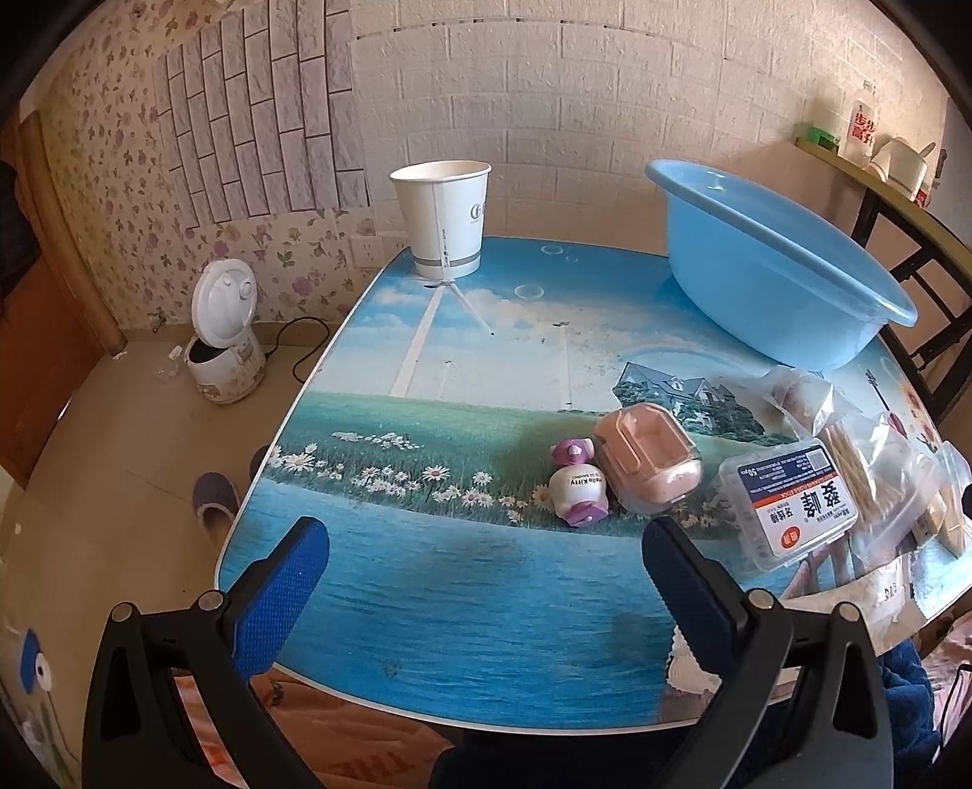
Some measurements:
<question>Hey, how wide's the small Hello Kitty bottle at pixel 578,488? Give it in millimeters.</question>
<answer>22 mm</answer>
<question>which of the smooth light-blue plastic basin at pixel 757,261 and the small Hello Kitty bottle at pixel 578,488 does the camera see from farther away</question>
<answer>The smooth light-blue plastic basin</answer>
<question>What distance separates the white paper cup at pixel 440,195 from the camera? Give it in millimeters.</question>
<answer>218 mm</answer>
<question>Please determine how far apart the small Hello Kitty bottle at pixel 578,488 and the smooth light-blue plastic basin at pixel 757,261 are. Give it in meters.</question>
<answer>0.17 m</answer>
